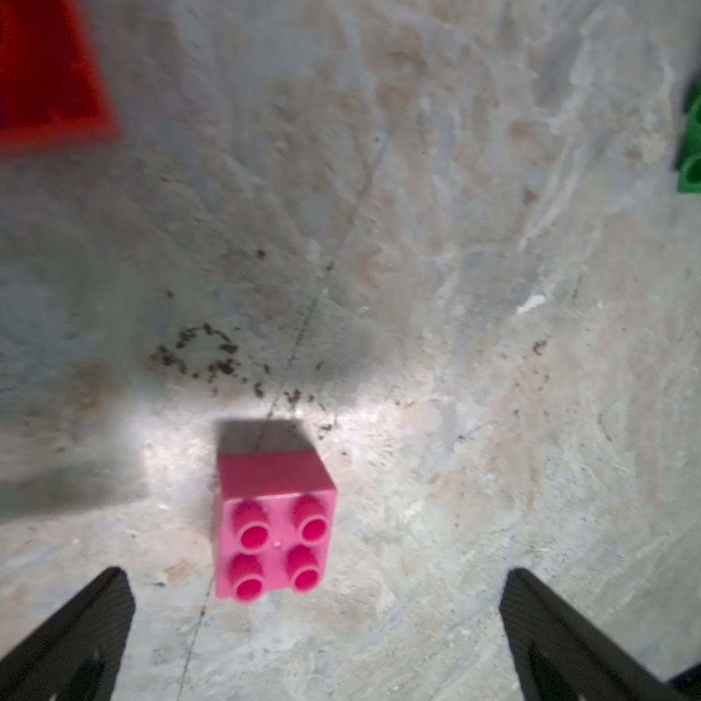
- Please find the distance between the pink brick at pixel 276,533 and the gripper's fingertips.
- 0.018 meters
